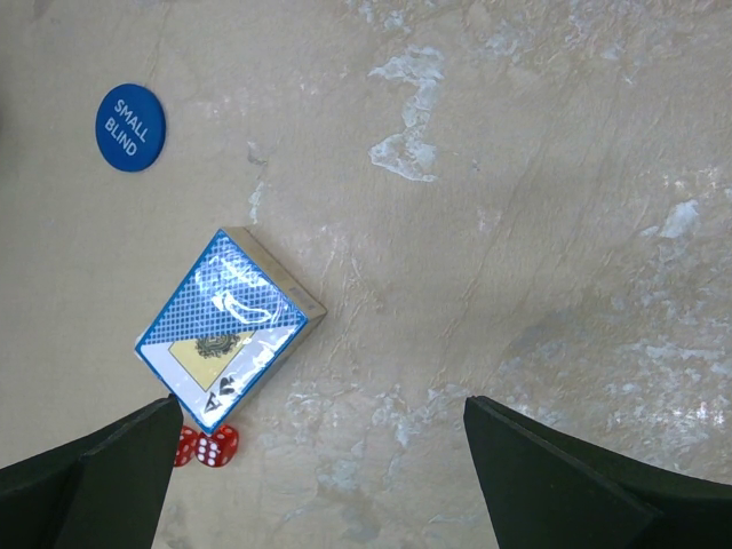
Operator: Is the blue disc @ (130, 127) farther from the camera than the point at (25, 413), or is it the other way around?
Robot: the point at (25, 413)
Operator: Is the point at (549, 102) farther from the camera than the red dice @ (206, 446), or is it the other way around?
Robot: the red dice @ (206, 446)
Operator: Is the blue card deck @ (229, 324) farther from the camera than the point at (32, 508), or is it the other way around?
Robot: the blue card deck @ (229, 324)
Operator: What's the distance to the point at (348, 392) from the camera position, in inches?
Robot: 9.9in
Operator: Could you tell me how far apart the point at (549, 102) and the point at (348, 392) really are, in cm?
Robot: 16.1cm
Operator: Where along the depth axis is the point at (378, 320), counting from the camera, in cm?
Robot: 24.3cm
